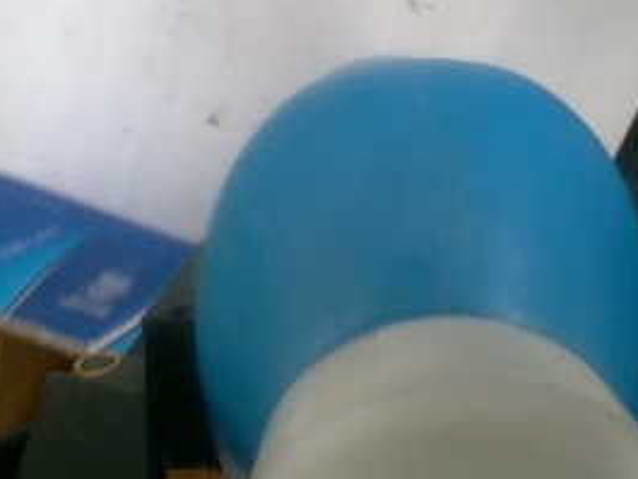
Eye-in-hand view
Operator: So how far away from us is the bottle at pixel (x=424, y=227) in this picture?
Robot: 7.6 cm
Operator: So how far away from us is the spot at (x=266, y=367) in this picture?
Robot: 8.0 cm
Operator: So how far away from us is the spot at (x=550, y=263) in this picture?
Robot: 7.5 cm
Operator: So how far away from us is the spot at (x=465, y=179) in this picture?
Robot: 7.8 cm
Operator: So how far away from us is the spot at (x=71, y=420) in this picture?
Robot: 7.3 cm
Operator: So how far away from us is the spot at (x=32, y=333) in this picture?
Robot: 21.3 cm
